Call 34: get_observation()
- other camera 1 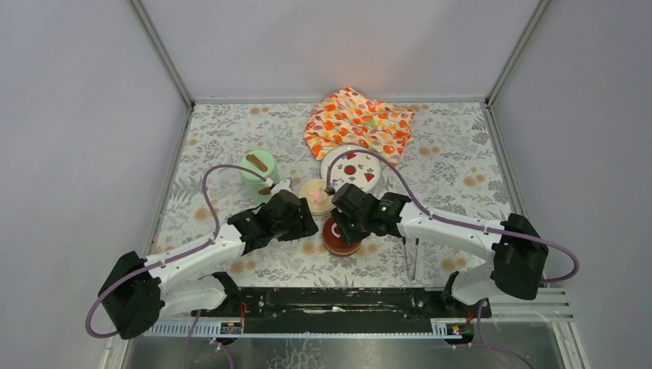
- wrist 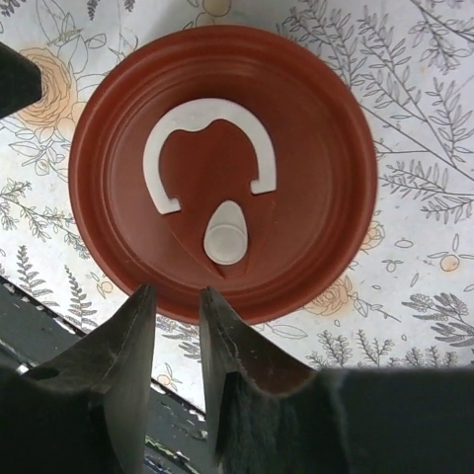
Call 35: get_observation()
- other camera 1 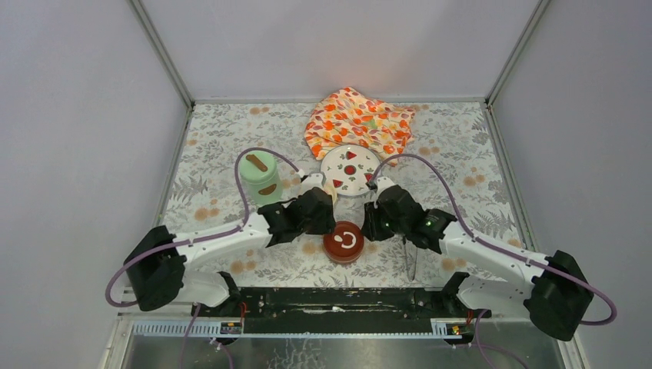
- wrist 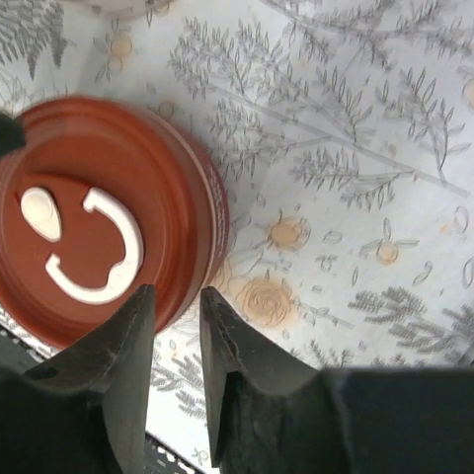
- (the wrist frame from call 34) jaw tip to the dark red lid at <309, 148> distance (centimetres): 7
